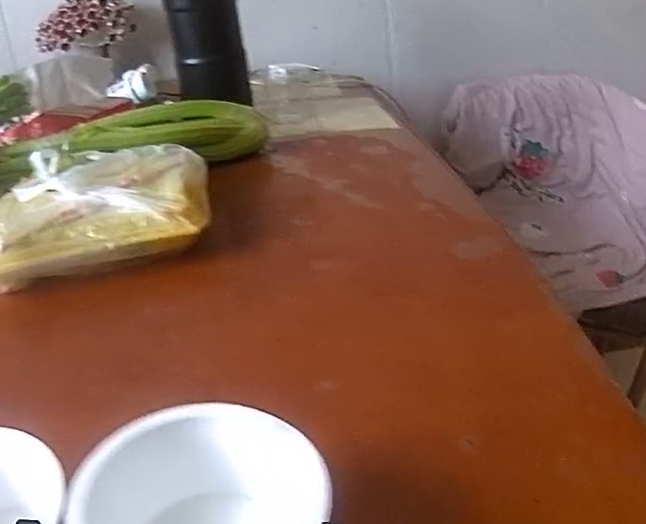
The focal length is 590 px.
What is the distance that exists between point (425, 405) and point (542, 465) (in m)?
0.08

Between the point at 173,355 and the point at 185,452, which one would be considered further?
the point at 173,355

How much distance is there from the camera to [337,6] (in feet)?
3.85

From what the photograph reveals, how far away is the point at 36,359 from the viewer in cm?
38.7

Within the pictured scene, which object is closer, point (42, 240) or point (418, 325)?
point (418, 325)

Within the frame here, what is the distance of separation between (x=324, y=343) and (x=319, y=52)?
96.2cm

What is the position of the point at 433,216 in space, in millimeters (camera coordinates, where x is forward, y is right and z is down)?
(557, 106, -46)

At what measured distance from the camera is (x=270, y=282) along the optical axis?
46.2 cm

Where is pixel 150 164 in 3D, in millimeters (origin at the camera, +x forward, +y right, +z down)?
(561, -165, -100)

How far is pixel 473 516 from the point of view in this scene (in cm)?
26.8

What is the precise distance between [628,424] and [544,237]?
0.93m

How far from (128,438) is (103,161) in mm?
360

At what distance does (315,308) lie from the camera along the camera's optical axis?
1.408ft

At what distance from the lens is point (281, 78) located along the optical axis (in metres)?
1.03

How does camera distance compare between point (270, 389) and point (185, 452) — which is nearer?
point (185, 452)

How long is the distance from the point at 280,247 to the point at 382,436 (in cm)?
23.4

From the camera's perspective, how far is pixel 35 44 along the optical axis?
3.514 ft

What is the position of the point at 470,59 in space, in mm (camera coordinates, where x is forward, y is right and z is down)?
(1274, 351, -468)

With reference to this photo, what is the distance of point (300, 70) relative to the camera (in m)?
1.04

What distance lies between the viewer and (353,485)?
0.943ft

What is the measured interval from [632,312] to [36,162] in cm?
100.1

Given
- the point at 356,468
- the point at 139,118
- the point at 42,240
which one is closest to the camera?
the point at 356,468

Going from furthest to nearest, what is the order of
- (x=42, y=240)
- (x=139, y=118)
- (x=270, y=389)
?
(x=139, y=118)
(x=42, y=240)
(x=270, y=389)
